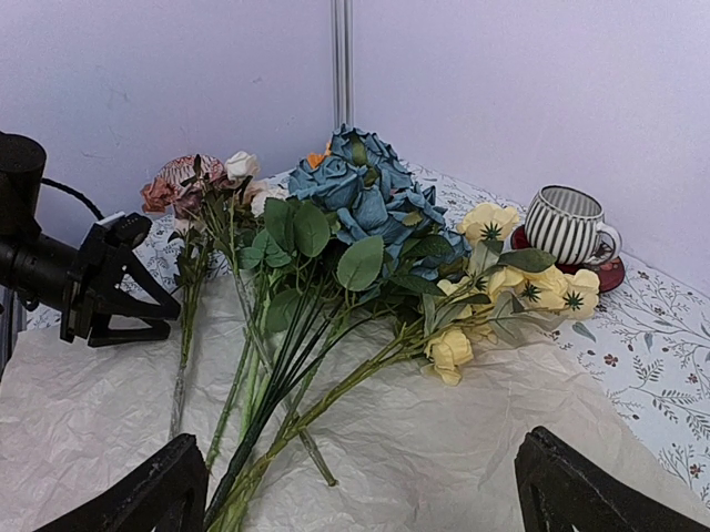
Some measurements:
### If you push the mug sideways from its left side, as seen from the camera, does it move away from the gripper or toward the gripper?
Away from the gripper.

### If the mug gets towed away from the middle of the image, which side goes last, left or right?
Left.

